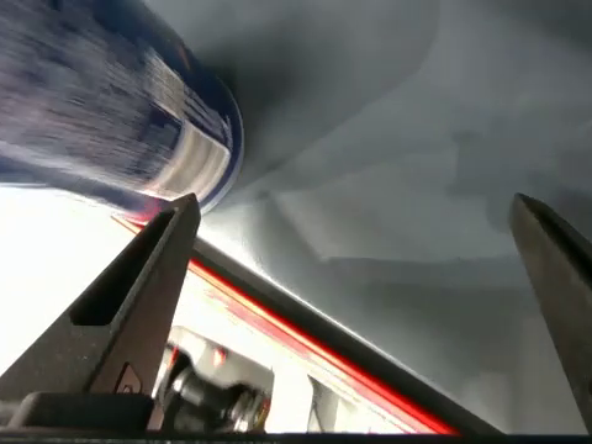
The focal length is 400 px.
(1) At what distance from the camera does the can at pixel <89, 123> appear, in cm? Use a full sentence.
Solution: From where the picture was taken, the can at pixel <89, 123> is about 9.3 cm away.
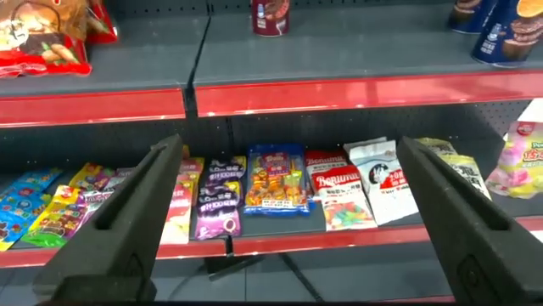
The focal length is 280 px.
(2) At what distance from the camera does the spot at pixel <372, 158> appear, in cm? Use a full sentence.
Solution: From where the picture was taken, the spot at pixel <372, 158> is about 76.7 cm away.
